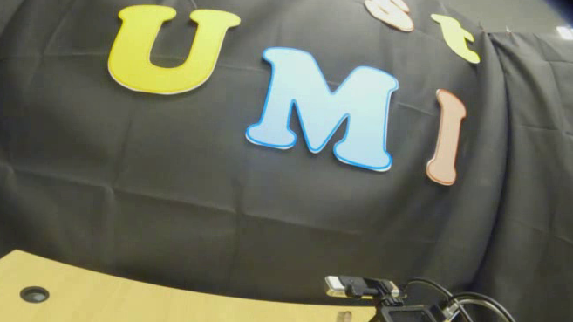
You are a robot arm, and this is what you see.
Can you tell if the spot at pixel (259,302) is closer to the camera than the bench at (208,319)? no
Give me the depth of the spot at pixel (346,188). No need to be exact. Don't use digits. seventy-seven centimetres
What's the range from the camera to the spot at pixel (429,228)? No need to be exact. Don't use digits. eighty-three centimetres
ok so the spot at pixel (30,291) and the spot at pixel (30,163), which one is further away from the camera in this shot the spot at pixel (30,163)
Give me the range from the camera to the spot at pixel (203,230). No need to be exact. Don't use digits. sixty-nine centimetres
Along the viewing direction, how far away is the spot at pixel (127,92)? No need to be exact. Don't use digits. sixty-five centimetres
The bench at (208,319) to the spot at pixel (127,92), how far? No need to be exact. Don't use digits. sixty-seven centimetres
